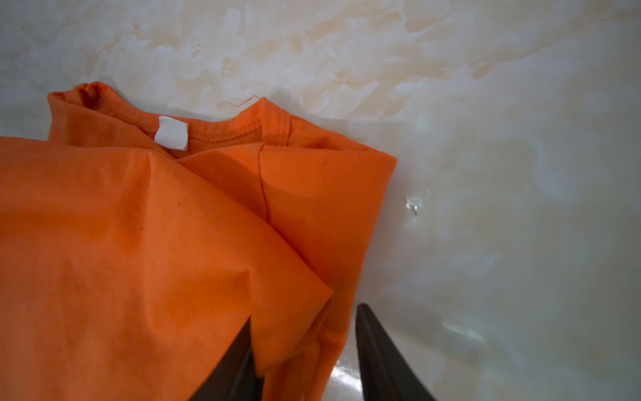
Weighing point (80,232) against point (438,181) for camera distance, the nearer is point (438,181).
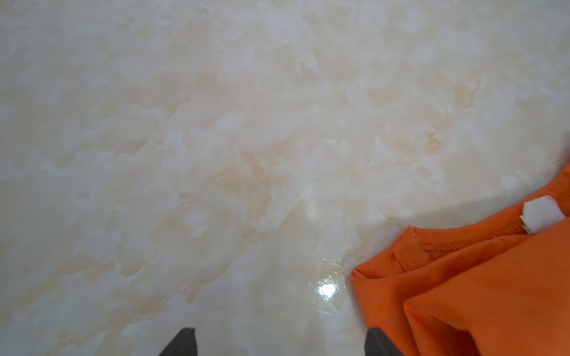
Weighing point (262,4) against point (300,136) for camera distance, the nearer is point (300,136).
